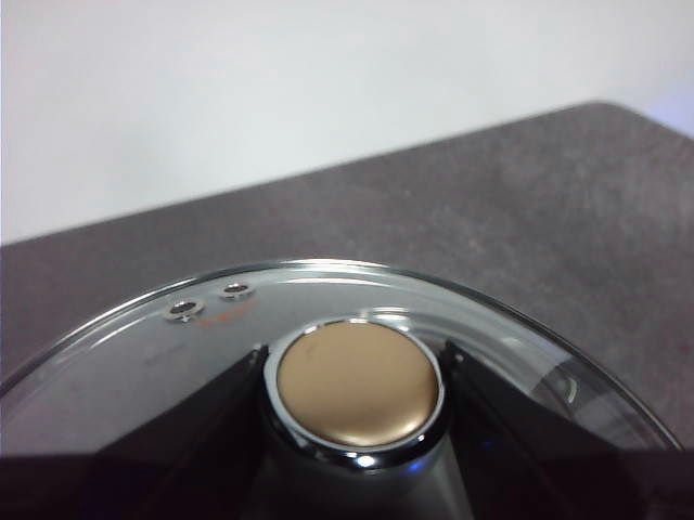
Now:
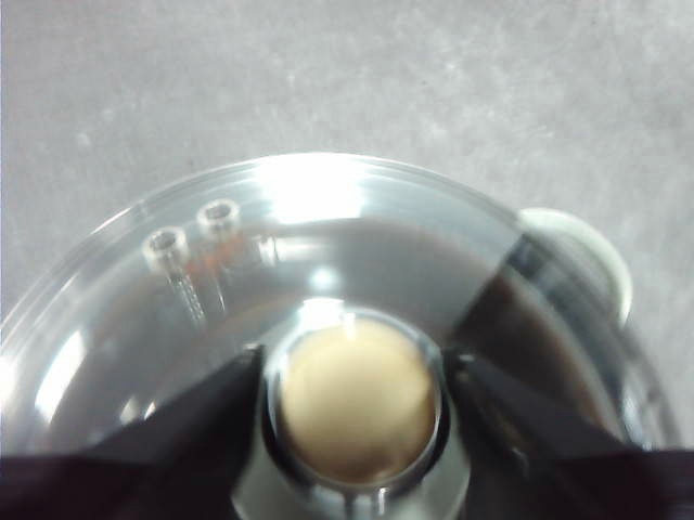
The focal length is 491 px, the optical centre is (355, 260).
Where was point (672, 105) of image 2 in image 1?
[644, 269]
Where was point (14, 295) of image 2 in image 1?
hidden
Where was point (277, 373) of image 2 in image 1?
moved
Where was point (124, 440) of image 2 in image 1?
on the gripper
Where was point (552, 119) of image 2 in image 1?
[550, 280]
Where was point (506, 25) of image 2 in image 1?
[513, 215]
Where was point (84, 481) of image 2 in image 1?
on the gripper
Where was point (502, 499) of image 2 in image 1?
on the gripper
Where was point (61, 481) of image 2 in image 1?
on the gripper
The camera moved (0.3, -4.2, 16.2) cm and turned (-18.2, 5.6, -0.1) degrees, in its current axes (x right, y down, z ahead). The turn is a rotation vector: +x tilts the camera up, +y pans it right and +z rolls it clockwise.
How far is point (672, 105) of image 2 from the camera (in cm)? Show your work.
In image 1: (644, 269)
Lens distortion: small
Corrected for the turn = (644, 269) rotated by (18.2, -5.6, 0.1) degrees = (594, 113)
Parallax in x = 594 - 672 = -78 px
Pixels from centre = 594 - 355 = 239 px
Depth = (focal length · move right - pixels from centre · move ahead) / parallax = (491 · 0.3 - 239 · 16.2) / (-78) = (147.3 - 3871.8) / (-78) = -3724.5 / (-78) = 47.8 cm
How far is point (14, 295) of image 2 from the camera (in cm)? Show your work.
In image 1: hidden, so can't triangulate
Estimated depth ≈ 32.7 cm
